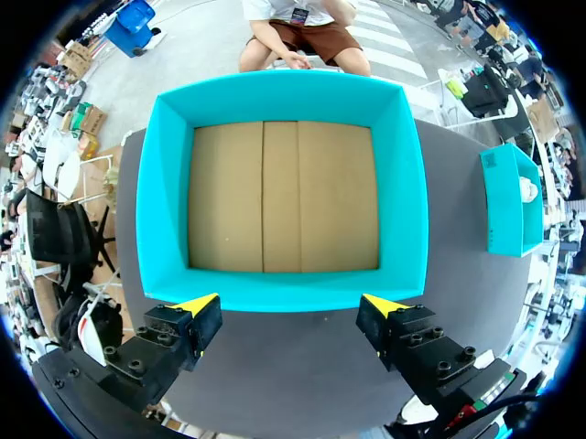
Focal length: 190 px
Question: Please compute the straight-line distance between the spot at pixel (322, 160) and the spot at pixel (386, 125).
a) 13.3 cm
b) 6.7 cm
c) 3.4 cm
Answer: a

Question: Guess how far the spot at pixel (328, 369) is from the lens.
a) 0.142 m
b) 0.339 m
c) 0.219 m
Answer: b

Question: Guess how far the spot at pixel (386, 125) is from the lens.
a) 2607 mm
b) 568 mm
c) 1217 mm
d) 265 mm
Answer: d

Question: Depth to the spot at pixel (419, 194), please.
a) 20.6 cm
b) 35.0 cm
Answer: a

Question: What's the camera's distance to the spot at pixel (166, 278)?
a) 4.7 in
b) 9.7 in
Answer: b

